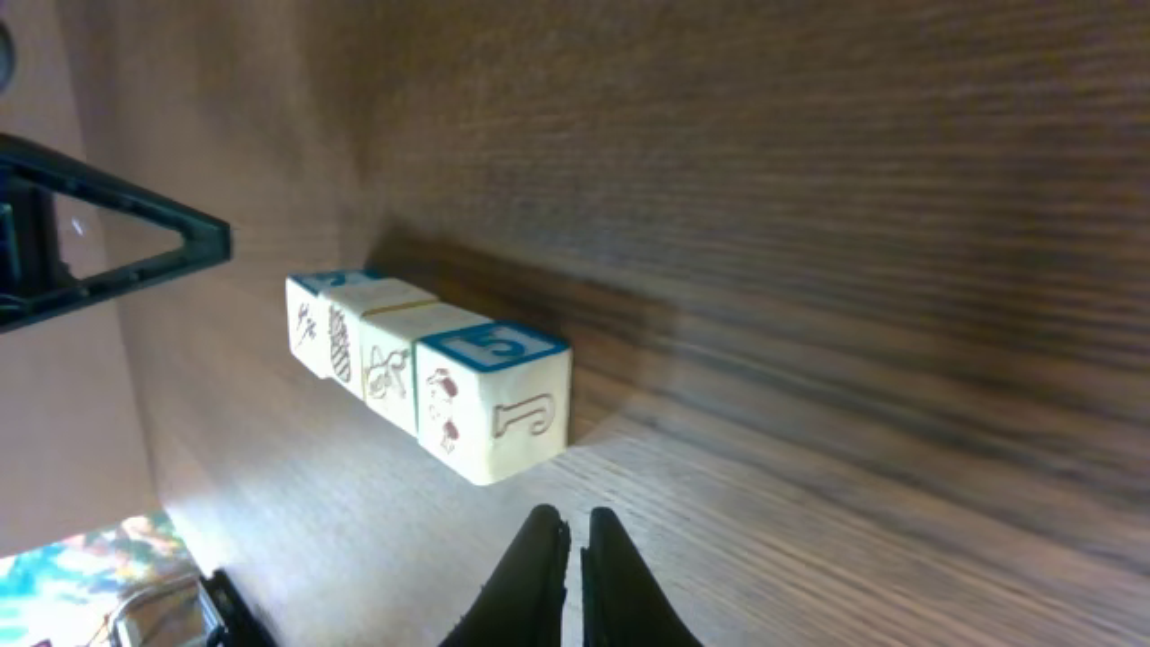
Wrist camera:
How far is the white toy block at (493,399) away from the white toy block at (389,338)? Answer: Estimated: 4.1 cm.
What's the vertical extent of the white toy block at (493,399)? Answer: It stands 3.1 cm high.
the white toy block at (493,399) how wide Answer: That'd be about 3.9 cm.
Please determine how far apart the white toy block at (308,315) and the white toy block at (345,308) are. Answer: Straight line: 3.0 cm.
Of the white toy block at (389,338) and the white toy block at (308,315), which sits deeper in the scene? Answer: The white toy block at (308,315) is farther.
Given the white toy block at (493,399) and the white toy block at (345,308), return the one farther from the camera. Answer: The white toy block at (345,308), it's more distant.
